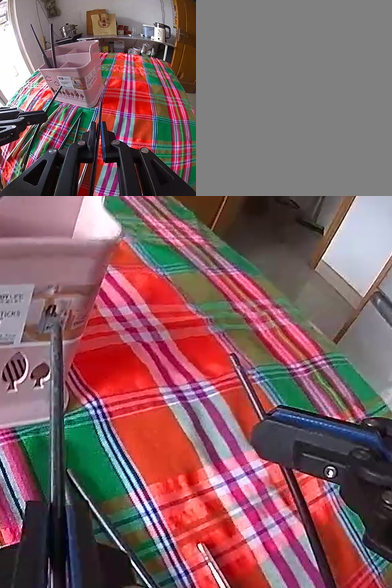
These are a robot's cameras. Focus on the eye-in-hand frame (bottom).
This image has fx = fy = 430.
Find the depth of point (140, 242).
40.9 cm
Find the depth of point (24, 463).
19.2 cm
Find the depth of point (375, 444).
16.8 cm
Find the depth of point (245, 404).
29.8 cm
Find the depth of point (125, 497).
21.1 cm
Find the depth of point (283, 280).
245.8 cm
